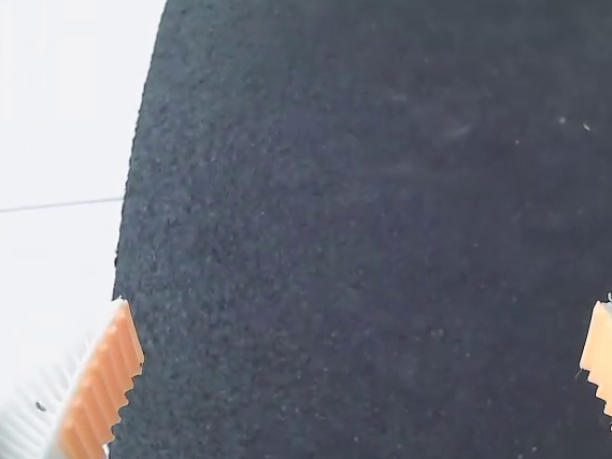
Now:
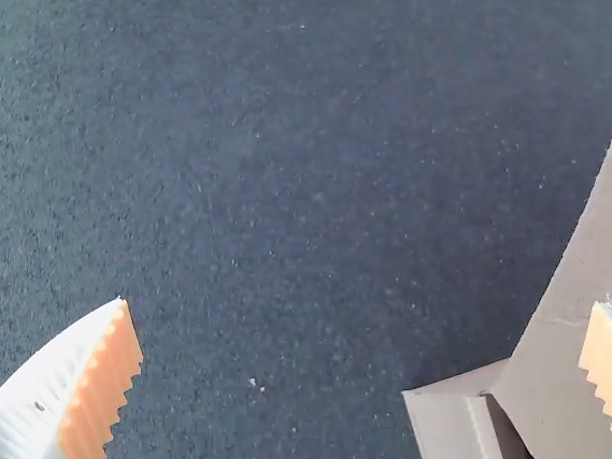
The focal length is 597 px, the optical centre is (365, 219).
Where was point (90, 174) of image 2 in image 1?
[559, 32]
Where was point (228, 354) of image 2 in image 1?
out of view
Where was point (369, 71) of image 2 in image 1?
out of view
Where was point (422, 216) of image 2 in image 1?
out of view
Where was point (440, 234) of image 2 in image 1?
out of view
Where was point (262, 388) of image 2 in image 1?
out of view
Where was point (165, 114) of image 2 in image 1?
[603, 13]
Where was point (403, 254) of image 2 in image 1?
out of view
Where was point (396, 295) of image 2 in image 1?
out of view
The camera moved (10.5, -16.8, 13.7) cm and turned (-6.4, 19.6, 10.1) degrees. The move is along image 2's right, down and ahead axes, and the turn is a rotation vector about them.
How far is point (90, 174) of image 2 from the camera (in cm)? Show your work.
Match in image 1: (559, 32)
Lens distortion: too large to triangulate
Estimated depth ≈ 25.1 cm
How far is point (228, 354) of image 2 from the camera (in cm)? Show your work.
Match in image 1: out of view, so can't triangulate
Estimated depth ≈ 24.1 cm
